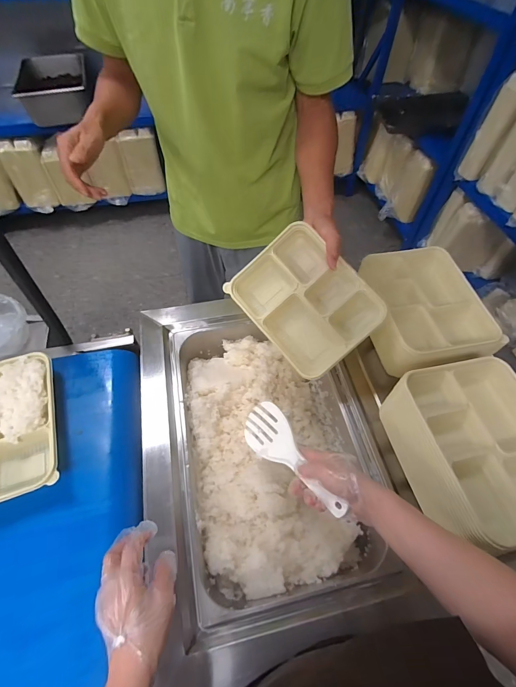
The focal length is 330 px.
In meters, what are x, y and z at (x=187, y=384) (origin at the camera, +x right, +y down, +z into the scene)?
(-0.152, 0.090, 0.714)

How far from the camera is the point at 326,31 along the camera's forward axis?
1.771 ft

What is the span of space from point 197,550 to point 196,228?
0.702m

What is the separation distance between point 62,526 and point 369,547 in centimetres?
50.1

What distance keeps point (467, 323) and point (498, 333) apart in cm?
6.4

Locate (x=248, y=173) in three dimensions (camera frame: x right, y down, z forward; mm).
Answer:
(-20, -362, 703)

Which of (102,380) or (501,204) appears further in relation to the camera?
(501,204)

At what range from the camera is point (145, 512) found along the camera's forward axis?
0.529 metres

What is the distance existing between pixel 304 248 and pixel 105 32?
543 mm

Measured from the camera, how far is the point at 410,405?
499mm

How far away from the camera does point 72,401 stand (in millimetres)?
601

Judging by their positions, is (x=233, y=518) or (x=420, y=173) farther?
(x=420, y=173)

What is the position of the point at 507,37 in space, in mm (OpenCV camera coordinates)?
(828, -1017, 1098)

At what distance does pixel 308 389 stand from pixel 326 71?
618 millimetres

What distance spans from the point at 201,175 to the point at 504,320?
127.5 centimetres

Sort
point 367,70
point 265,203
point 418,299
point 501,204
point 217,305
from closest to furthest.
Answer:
point 418,299
point 265,203
point 217,305
point 501,204
point 367,70

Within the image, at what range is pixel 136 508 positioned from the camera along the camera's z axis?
539 mm

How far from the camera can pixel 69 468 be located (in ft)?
1.775

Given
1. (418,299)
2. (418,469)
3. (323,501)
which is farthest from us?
(418,299)

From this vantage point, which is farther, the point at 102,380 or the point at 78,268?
the point at 78,268

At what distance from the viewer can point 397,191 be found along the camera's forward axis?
5.869ft

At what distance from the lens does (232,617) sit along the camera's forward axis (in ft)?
1.560

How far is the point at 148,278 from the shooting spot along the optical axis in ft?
6.121
